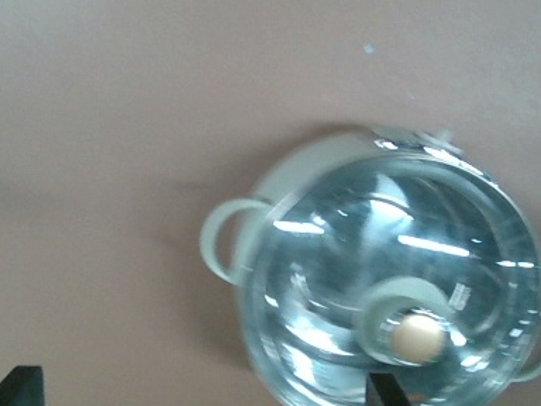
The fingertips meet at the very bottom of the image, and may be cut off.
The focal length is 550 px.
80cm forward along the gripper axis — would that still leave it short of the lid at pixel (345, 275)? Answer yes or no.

no

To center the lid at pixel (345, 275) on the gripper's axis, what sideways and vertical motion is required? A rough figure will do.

Move 11cm right and 5cm down.

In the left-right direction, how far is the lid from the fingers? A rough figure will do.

Maybe 11cm right.

